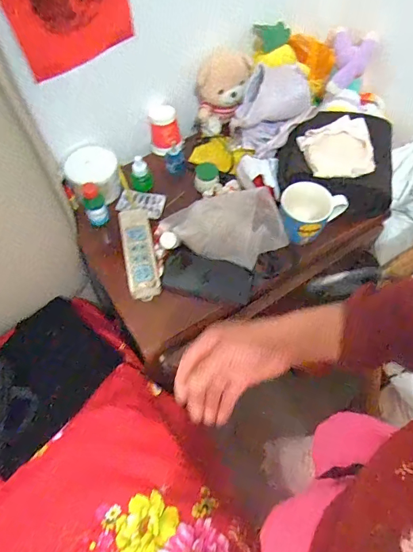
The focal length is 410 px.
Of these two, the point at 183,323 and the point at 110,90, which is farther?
the point at 183,323

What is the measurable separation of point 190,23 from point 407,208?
0.625m

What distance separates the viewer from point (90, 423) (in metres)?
0.792

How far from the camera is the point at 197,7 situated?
2.627ft

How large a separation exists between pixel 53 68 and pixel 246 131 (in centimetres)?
39.0

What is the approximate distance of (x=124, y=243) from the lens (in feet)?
2.492

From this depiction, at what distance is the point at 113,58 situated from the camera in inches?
28.22

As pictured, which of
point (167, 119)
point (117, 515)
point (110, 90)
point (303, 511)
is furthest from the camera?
point (167, 119)

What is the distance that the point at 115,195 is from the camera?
0.834 m

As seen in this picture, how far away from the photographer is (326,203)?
30.53 inches

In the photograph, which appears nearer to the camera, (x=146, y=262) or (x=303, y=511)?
(x=303, y=511)

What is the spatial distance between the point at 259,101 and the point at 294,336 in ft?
2.104

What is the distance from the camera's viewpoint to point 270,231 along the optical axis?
25.32 inches

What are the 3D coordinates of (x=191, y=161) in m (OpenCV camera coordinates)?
(-0.032, -0.253, 0.895)

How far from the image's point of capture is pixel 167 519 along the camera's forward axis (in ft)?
2.267

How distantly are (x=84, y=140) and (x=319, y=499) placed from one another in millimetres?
706

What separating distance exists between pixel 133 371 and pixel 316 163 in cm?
56.0

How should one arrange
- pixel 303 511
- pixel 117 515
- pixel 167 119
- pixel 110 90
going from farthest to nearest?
1. pixel 167 119
2. pixel 110 90
3. pixel 117 515
4. pixel 303 511

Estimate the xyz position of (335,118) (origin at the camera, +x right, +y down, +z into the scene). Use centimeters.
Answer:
(27.3, -33.2, 85.7)

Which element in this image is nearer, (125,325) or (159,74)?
(159,74)

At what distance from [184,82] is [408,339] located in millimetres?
666

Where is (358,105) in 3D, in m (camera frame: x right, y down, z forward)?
(0.345, -0.386, 0.919)

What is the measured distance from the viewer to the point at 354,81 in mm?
927
